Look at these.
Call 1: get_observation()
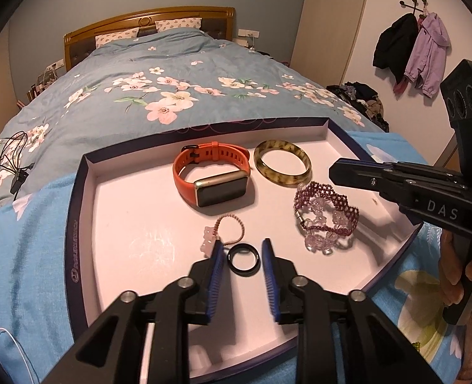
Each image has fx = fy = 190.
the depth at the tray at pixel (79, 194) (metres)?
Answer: 0.120 m
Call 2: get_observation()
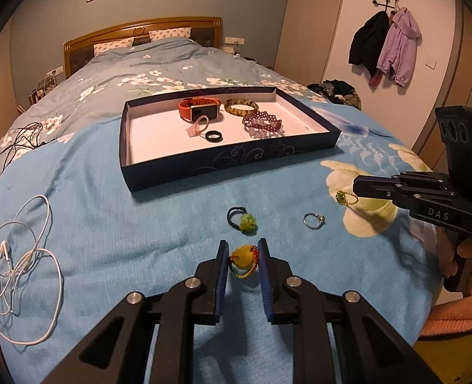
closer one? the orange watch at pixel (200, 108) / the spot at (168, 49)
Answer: The orange watch at pixel (200, 108)
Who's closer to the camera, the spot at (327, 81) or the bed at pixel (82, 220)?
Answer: The bed at pixel (82, 220)
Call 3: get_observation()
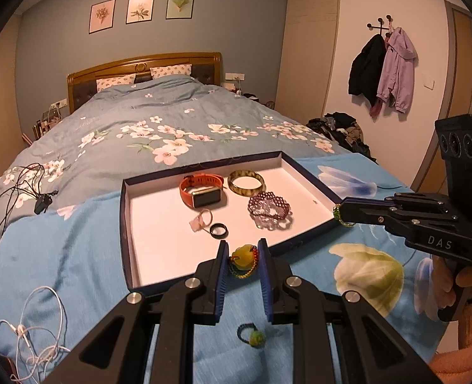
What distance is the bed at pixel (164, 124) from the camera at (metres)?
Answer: 0.777 m
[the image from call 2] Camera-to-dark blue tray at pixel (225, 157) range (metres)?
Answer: 0.200 m
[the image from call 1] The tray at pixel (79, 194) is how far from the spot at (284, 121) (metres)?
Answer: 0.224 m
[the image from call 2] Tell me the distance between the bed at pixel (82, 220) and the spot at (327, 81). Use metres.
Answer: 1.930 m
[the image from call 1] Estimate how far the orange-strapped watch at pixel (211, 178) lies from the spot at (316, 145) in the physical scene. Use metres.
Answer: 0.163 m
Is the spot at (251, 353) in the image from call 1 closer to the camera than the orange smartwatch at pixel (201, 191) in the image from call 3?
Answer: Yes
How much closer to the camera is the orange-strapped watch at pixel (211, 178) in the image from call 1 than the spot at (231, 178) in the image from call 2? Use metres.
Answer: 0.061 m
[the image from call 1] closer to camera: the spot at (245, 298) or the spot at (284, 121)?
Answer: The spot at (245, 298)
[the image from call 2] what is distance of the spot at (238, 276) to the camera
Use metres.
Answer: 0.119 m
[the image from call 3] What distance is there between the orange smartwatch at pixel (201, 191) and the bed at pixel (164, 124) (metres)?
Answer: 0.648 m
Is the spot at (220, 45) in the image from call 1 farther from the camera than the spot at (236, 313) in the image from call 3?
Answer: Yes
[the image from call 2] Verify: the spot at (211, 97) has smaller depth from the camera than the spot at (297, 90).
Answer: Yes
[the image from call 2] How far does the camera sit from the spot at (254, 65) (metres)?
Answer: 1.110 m
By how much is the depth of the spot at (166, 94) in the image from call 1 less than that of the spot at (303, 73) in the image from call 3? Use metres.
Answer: 1.496 m
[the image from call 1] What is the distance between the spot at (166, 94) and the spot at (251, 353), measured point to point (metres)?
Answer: 0.489 m
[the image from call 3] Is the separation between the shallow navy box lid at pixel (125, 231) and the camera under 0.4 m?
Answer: Yes
